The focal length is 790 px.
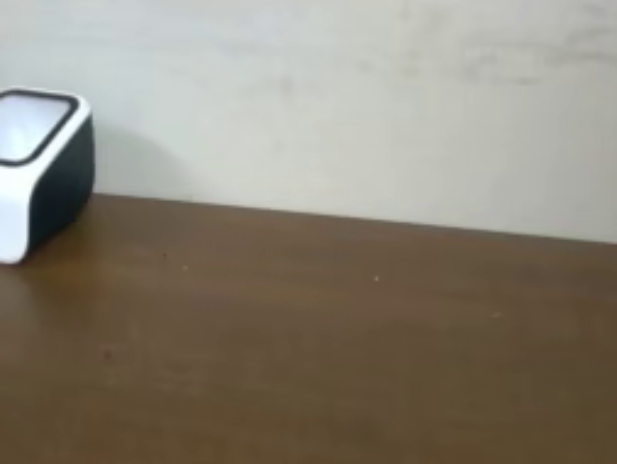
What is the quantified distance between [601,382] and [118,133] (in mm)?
390

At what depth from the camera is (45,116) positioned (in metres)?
0.557

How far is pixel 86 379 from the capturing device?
0.411 m

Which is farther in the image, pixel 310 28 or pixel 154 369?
pixel 310 28

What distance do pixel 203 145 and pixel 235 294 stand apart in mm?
161

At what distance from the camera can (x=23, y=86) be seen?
2.026 ft

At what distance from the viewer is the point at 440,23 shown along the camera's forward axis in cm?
57.6

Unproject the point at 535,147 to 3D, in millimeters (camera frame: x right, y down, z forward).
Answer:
(159, -59, 605)

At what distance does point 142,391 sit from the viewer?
0.407 m

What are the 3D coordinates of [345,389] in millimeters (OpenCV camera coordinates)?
(18, 84, 427)

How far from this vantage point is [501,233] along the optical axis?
2.065 ft

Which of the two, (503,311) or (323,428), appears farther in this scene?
(503,311)

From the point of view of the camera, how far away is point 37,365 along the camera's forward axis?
0.419m

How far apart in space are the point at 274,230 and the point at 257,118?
87 mm

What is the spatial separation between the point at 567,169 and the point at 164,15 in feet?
1.028

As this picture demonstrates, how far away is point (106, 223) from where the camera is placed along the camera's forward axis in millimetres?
594

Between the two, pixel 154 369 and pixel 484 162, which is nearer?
pixel 154 369

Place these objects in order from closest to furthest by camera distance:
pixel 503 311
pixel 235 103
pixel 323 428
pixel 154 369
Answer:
pixel 323 428 < pixel 154 369 < pixel 503 311 < pixel 235 103

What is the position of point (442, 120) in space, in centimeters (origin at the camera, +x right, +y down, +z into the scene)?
(9.4, -7.9, 60.2)

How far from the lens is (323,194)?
63.2cm

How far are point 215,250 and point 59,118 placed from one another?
146mm

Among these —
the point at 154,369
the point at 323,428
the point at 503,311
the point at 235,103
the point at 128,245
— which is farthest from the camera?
the point at 235,103

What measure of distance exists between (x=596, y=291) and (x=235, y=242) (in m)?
0.244
